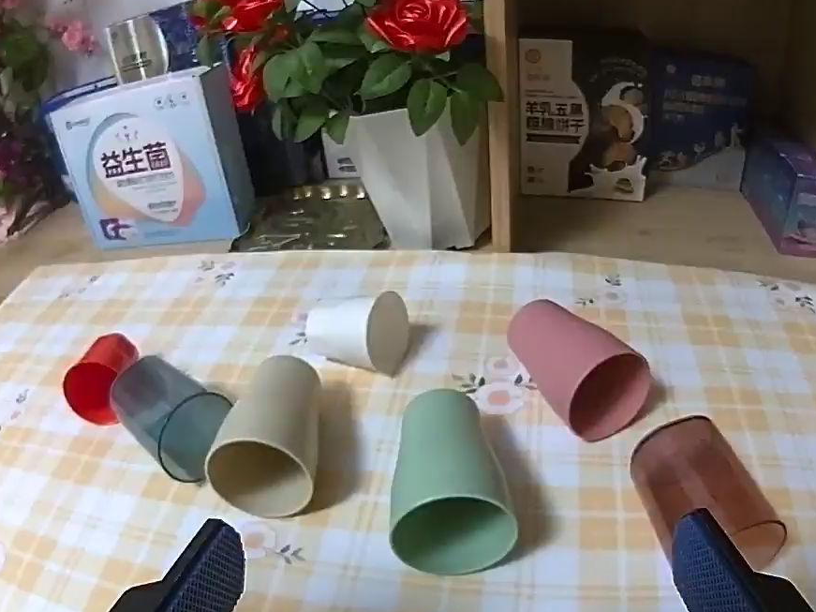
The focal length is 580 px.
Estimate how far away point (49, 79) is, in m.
0.858
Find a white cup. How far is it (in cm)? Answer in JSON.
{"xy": [365, 332], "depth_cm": 42.8}
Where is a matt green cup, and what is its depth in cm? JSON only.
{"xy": [453, 522], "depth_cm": 35.5}
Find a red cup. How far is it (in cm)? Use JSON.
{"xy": [563, 353], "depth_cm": 38.7}
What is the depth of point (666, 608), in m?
0.302
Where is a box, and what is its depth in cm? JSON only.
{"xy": [584, 86], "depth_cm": 64.7}
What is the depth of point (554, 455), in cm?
39.8
